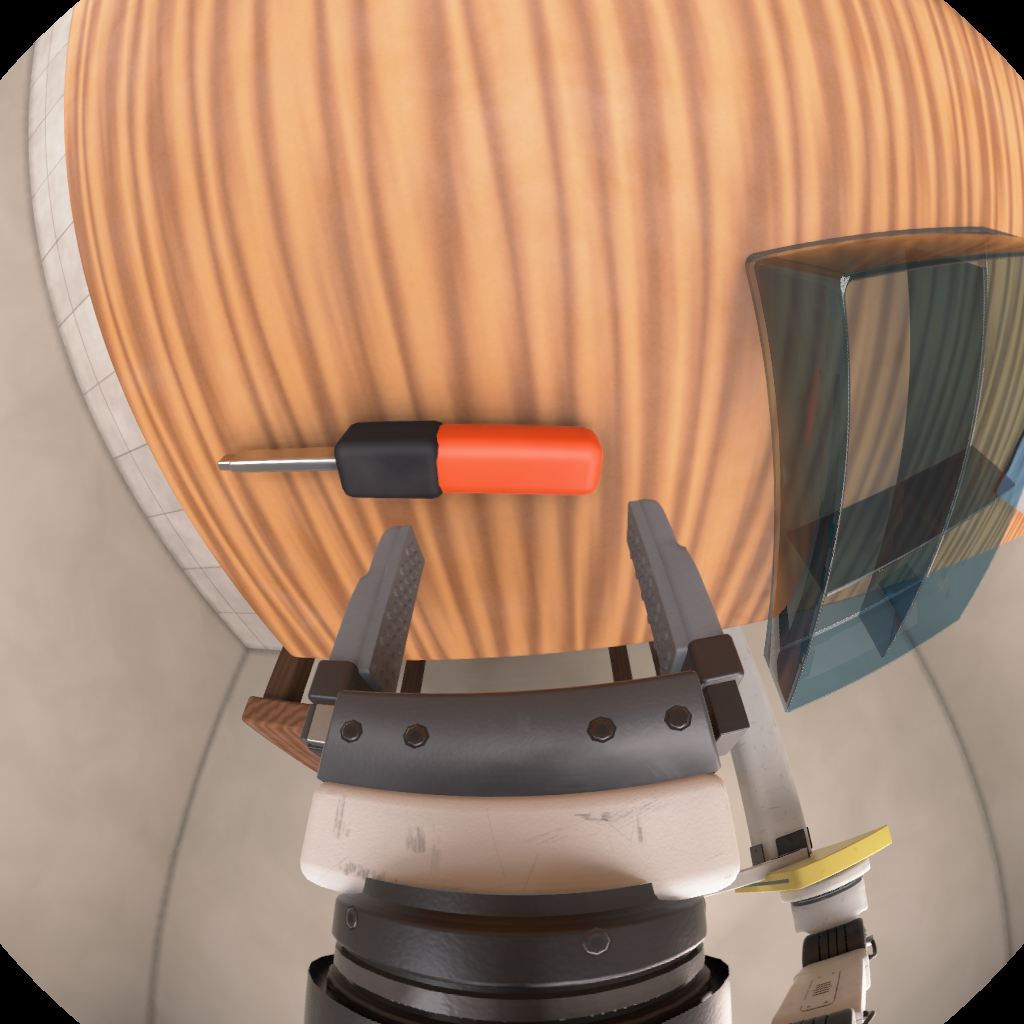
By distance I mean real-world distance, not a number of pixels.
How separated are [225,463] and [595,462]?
0.188 metres

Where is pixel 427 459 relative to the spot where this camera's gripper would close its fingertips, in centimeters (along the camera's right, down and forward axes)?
(-3.8, -2.9, 3.5)

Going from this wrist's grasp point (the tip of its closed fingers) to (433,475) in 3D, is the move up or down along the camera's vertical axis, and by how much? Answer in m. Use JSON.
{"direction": "up", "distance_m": 0.022}

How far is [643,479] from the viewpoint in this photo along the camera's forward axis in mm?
202

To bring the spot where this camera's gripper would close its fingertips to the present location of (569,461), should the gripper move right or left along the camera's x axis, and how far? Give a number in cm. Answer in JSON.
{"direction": "right", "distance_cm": 2.1}

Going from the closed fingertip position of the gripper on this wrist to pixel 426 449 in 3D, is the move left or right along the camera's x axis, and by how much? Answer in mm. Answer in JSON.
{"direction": "left", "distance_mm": 38}

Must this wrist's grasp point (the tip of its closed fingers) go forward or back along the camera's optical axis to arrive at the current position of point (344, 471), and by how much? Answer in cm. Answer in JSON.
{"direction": "forward", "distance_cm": 3.8}

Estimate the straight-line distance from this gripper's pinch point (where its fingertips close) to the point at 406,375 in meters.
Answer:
0.093

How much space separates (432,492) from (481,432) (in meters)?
0.034

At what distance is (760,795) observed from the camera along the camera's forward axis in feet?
1.518

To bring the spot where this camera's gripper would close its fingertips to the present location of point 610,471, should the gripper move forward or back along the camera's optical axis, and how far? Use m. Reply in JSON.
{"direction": "forward", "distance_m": 0.070}

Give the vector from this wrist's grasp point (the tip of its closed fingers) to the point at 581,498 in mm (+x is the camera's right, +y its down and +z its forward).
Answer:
(34, -14, 80)

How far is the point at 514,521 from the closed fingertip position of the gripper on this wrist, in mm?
90

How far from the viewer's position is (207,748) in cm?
127.5

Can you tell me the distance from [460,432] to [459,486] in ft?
0.077

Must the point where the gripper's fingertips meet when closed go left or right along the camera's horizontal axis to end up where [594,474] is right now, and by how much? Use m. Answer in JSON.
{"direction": "right", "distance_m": 0.033}

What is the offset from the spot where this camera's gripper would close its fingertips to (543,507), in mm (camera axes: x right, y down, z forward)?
(14, -9, 84)

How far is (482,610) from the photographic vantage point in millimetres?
268

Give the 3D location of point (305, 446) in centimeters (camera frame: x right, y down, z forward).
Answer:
(-10.9, -3.4, 19.2)

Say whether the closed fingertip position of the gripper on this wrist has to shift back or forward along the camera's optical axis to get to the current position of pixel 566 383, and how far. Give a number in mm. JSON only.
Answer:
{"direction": "forward", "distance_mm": 42}
